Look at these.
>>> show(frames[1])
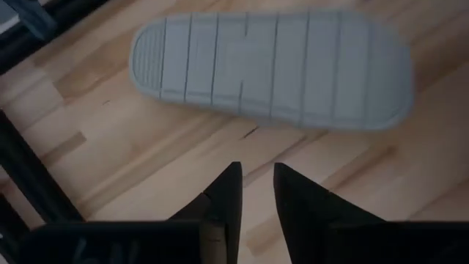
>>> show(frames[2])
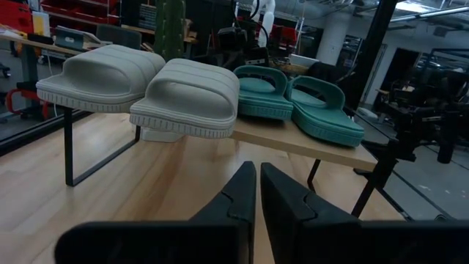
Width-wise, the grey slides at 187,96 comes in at 10.0 cm.
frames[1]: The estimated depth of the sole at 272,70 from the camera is 20.5 cm.
